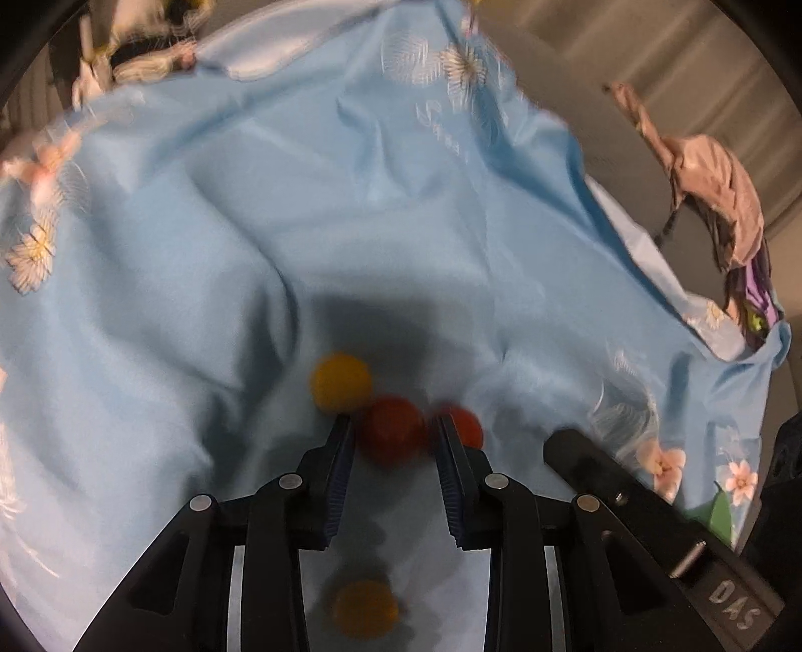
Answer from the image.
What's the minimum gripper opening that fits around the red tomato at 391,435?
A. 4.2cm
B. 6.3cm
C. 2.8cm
C
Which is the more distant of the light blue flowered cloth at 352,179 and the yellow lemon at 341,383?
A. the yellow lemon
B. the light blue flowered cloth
B
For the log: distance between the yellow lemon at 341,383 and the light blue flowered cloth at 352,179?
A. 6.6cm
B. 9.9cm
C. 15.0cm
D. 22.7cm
C
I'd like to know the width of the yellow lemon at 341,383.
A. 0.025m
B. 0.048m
A
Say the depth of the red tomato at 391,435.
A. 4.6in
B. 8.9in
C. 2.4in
A
